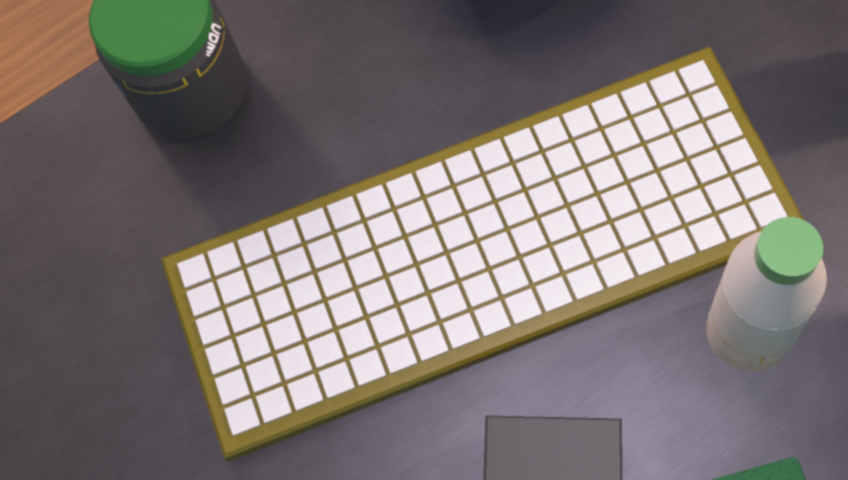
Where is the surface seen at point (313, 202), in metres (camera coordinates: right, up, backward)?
(-0.066, 0.023, -0.761)

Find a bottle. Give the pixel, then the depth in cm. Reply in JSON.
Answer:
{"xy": [767, 295], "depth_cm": 61.6}

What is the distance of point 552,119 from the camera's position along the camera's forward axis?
30.03 inches

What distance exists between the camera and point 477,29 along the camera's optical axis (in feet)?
2.657

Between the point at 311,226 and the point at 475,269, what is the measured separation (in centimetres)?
10.2

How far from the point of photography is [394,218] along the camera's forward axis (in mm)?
749

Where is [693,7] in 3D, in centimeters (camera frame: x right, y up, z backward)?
(17.0, 14.7, -80.1)

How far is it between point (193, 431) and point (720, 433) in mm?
299

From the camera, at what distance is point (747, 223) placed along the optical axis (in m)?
0.727

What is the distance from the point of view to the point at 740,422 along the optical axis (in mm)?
703

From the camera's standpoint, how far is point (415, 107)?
79.4 cm

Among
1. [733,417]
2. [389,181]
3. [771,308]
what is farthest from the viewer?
[389,181]

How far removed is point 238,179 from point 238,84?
0.059 m

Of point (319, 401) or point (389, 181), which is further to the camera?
point (389, 181)

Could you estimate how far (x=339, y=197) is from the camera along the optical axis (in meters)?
0.761

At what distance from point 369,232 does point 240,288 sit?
3.25 inches

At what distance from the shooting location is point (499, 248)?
0.736 meters

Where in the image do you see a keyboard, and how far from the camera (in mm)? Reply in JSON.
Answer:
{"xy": [472, 251], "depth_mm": 737}

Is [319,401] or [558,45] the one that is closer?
[319,401]
